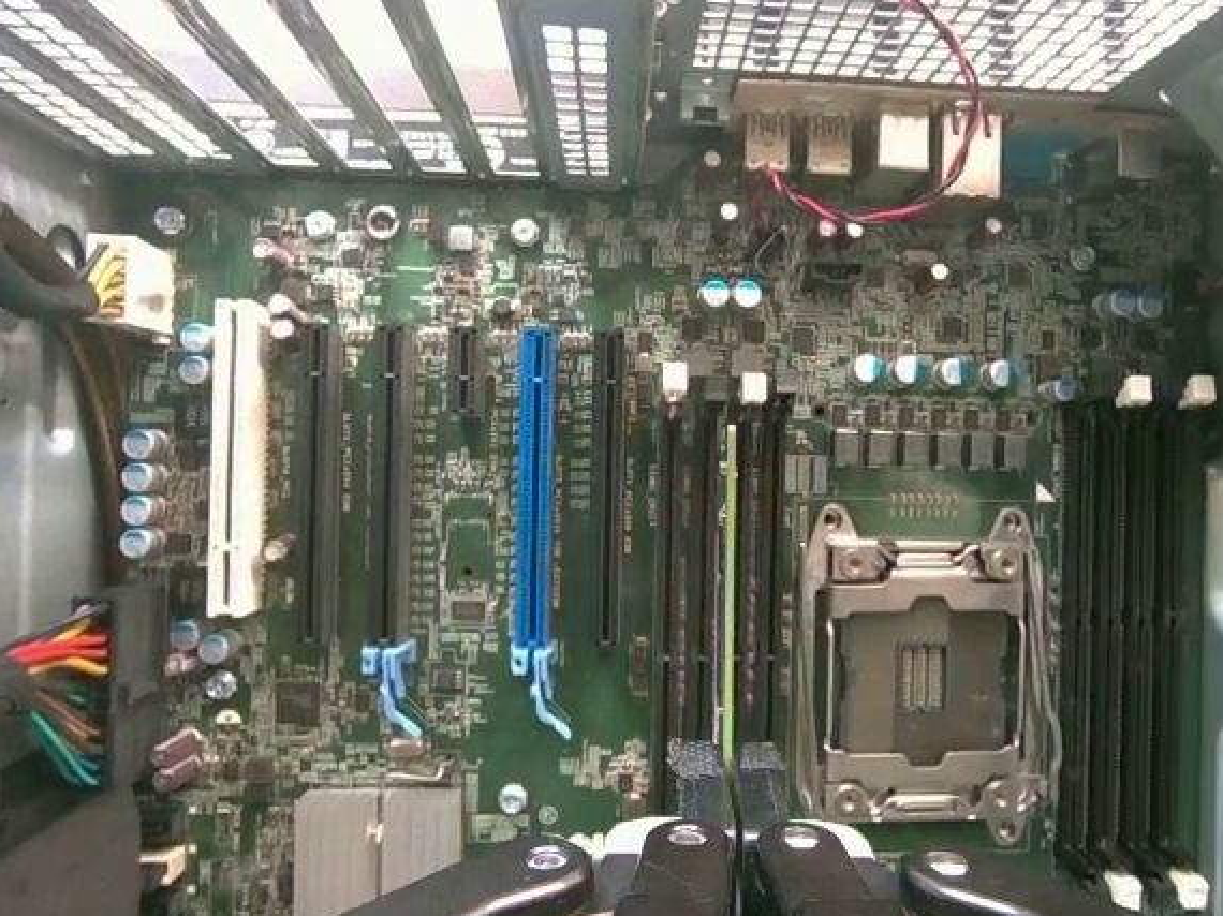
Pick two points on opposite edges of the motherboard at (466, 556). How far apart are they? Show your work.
True size ~ 27.0 cm
Edges: (139, 570), (1058, 532)
Size in the image = sqrt((1058 - 139)**2 + (570 - 532)**2) = 920 px
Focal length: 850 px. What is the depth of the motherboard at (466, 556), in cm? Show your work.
Depth = focal length * true size / size in the image = 850 * 27.0 / 920 = 24.9 cm
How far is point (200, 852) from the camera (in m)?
0.237
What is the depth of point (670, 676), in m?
0.246
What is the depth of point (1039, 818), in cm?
25.7
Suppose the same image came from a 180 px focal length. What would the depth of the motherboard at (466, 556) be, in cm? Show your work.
Depth = focal length * true size / size in the image = 180 * 27.0 / 920 = 5.3 cm
